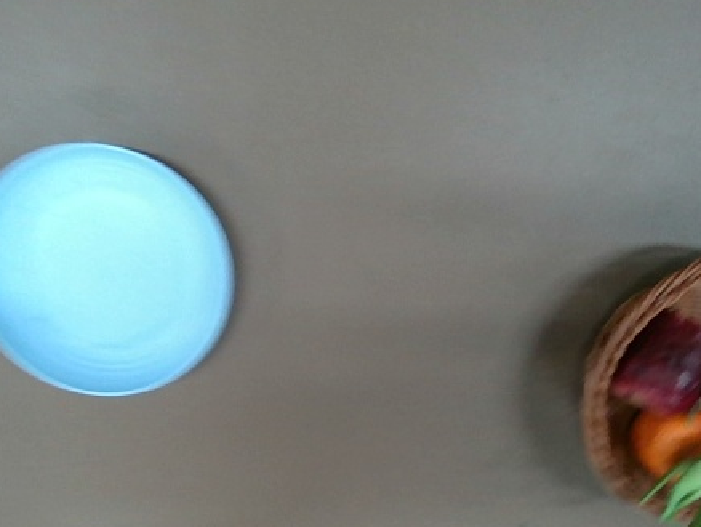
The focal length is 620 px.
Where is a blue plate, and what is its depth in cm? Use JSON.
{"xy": [100, 258], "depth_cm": 49.3}
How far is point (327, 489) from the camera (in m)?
0.581
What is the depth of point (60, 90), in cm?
46.1
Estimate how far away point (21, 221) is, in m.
0.476
